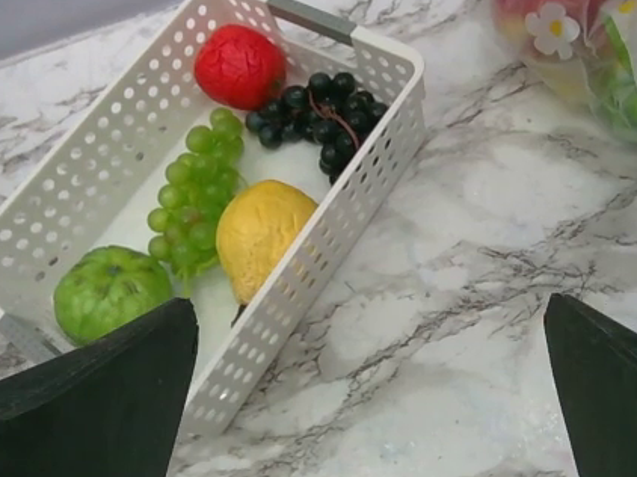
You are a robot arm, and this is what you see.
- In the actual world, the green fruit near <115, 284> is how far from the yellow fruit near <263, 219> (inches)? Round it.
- approx 4in
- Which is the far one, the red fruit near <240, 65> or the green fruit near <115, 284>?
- The red fruit, I'd say.
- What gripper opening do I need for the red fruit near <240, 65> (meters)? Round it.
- 0.07m, roughly.
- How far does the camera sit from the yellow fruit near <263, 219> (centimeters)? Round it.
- 38cm, roughly.
